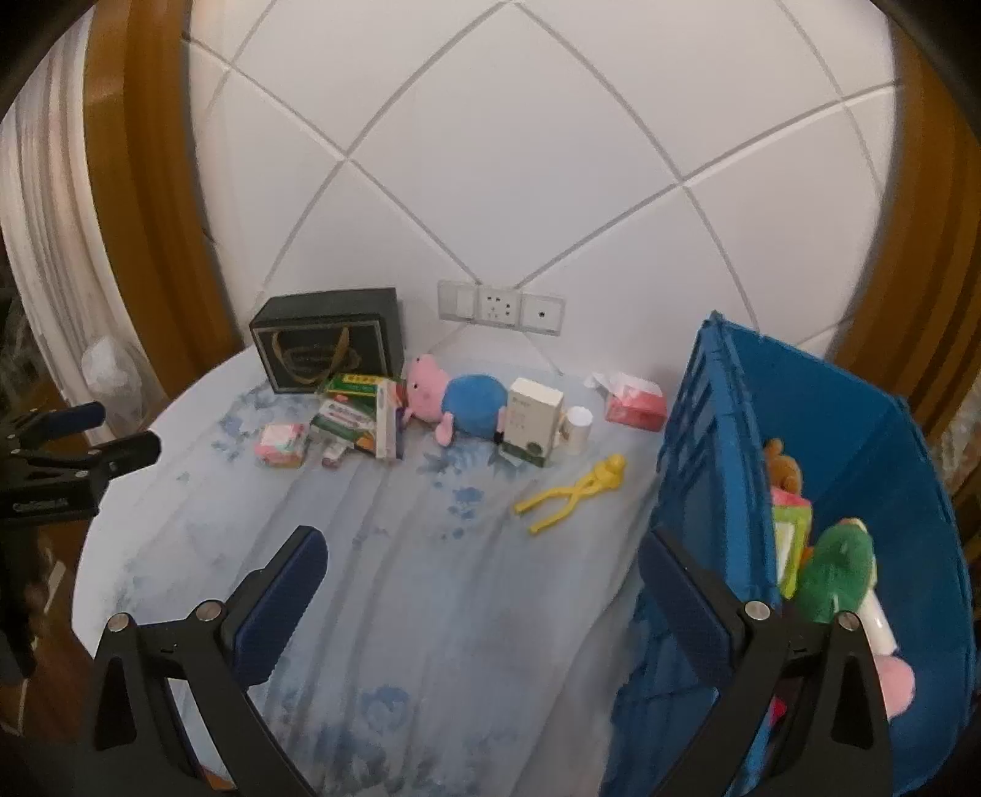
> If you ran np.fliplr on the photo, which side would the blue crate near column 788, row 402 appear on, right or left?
left
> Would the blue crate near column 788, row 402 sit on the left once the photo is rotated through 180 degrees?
yes
